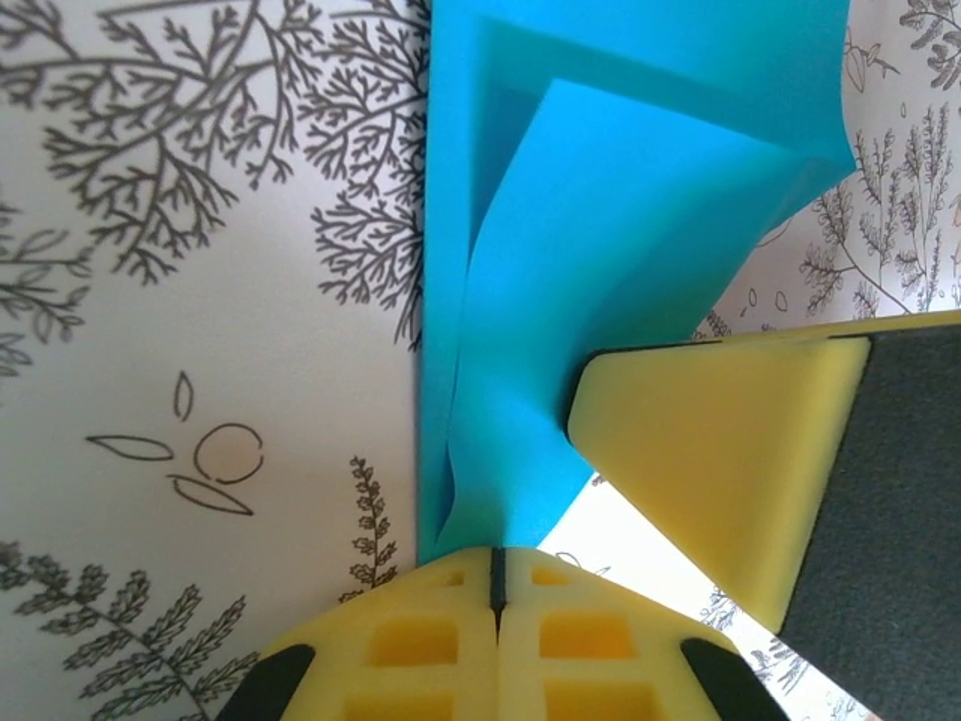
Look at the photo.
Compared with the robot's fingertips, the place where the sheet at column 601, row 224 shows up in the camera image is higher.
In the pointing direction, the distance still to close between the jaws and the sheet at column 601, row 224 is 20 millimeters.
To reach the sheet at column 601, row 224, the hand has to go right.
